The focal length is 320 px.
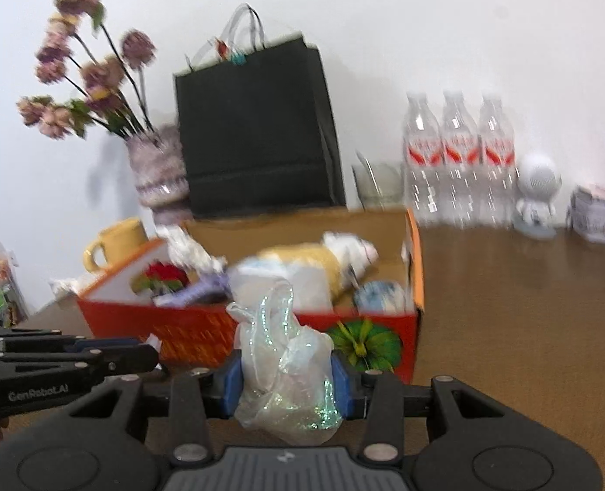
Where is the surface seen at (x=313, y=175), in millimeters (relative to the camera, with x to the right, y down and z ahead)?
(17, -104, 474)

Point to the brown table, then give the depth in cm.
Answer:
(526, 315), 26.1 cm

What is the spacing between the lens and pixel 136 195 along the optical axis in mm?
749

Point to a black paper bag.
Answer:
(256, 128)

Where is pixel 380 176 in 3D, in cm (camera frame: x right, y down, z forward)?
(13.4, -12.1, 54.0)

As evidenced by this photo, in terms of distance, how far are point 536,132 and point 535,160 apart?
0.08 meters

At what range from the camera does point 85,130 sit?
1.655 feet

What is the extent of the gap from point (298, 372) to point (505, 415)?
76mm

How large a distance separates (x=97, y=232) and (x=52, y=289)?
1.830 feet

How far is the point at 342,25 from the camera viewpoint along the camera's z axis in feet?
1.55

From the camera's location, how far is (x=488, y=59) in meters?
0.42

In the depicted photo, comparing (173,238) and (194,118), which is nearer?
(173,238)

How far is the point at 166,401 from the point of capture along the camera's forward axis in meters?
0.08

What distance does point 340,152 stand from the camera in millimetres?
567

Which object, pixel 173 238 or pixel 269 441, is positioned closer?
pixel 269 441

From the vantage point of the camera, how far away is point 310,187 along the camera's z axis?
485mm

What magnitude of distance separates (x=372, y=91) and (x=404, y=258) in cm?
30.5

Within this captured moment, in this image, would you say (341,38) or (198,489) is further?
(341,38)

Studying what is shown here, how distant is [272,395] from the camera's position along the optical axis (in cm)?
11.1
